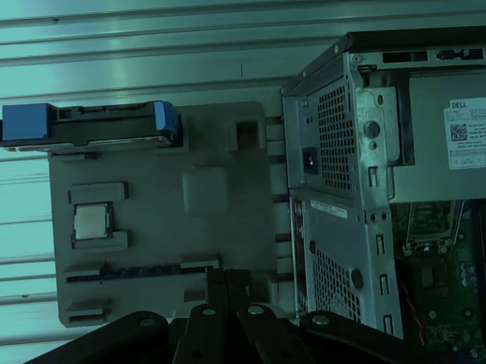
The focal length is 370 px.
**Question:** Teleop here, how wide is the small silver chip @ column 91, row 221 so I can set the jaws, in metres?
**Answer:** Around 0.034 metres

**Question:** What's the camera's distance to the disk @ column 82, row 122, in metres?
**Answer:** Around 0.223 metres

